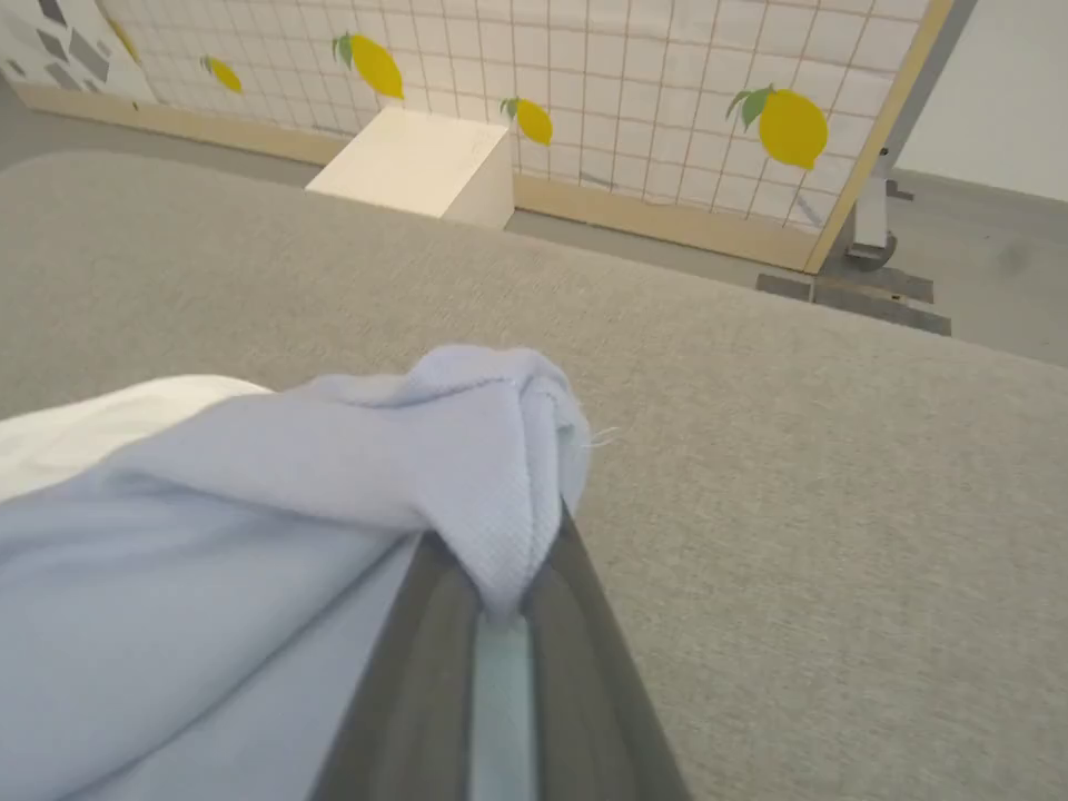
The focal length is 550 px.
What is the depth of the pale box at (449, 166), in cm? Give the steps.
Physical size ~ 26.0 cm
Opposite edges: (345, 147), (513, 178)
Size in the image = sqrt((513 - 345)**2 + (178 - 147)**2) = 171 px
Distance = focal length * physical size / size in the image = 550 * 26.0 / 171 = 83.6 cm
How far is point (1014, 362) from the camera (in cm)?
27.2
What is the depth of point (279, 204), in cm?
39.0
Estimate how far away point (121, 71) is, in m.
1.083
